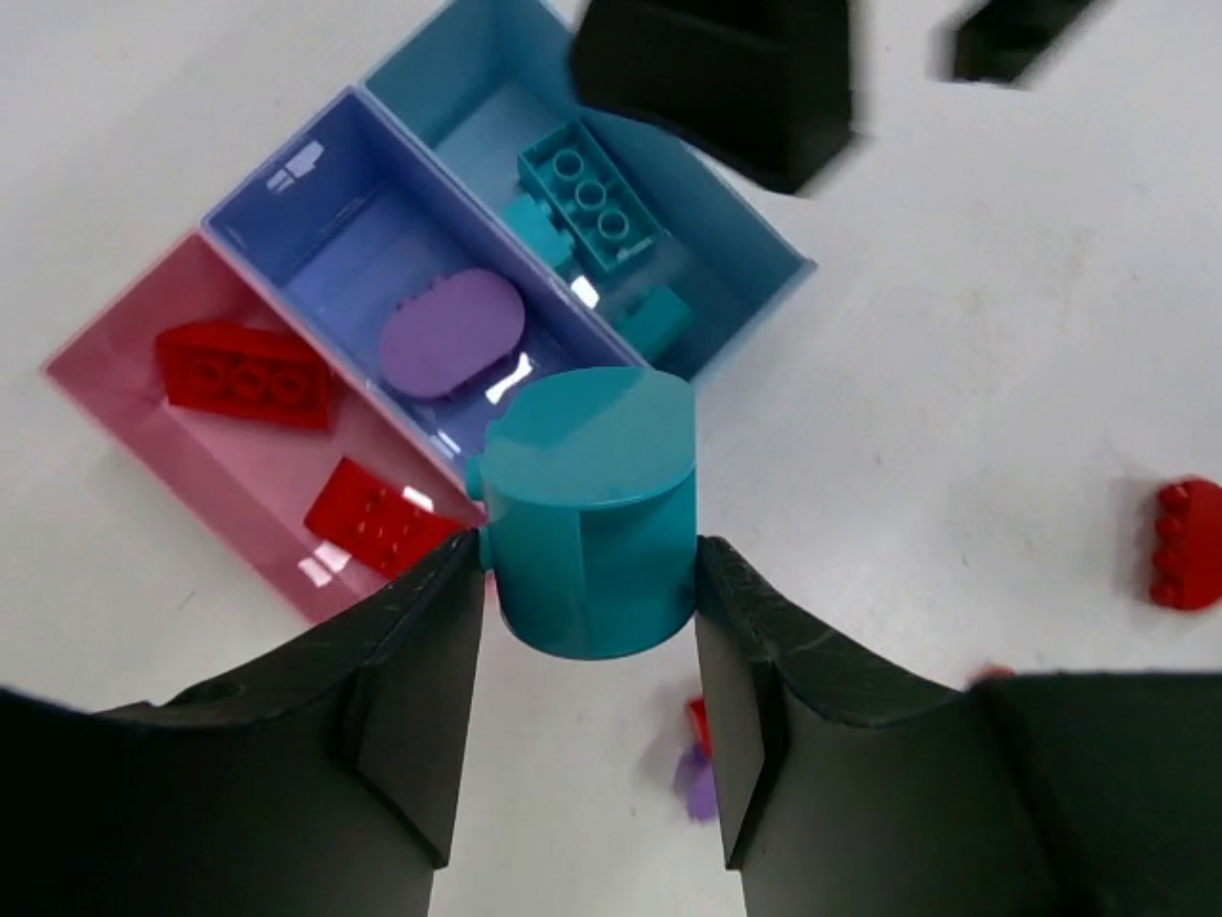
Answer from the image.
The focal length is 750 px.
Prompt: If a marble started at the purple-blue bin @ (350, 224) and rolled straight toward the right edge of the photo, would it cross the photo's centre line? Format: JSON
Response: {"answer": "yes"}

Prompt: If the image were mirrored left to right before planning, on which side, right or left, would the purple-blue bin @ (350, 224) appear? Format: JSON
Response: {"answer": "right"}

